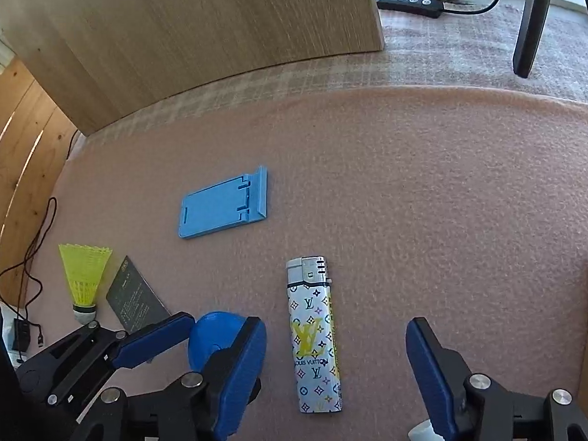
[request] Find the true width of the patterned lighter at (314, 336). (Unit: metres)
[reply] To fit around the patterned lighter at (314, 336), the fingers should spread 0.023 metres.
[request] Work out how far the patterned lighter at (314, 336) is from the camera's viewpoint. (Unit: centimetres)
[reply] Measured from the camera, the patterned lighter at (314, 336) is 14.2 centimetres away.
